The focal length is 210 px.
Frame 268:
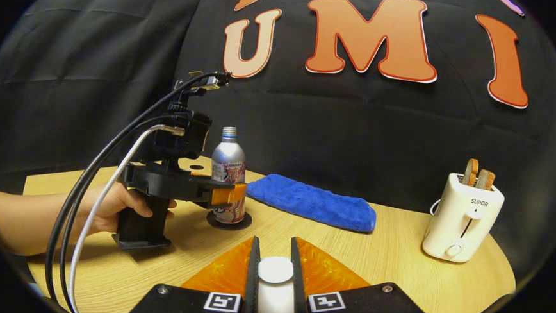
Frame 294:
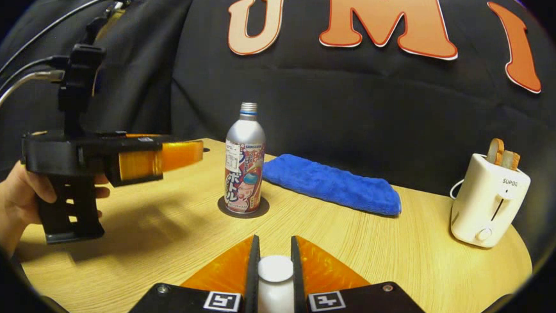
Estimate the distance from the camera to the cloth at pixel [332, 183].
44.9 cm.
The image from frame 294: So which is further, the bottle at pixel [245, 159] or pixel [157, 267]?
The bottle at pixel [245, 159].
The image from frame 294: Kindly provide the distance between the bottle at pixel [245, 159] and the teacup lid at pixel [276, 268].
20.4 cm.
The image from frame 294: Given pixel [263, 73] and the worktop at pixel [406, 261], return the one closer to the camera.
The worktop at pixel [406, 261].
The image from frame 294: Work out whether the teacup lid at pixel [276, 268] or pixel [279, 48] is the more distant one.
Pixel [279, 48].
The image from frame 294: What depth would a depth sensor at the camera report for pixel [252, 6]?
55.0 cm.
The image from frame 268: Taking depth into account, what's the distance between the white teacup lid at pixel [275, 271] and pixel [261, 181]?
49.5 cm.
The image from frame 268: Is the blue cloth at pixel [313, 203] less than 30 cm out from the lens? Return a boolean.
False
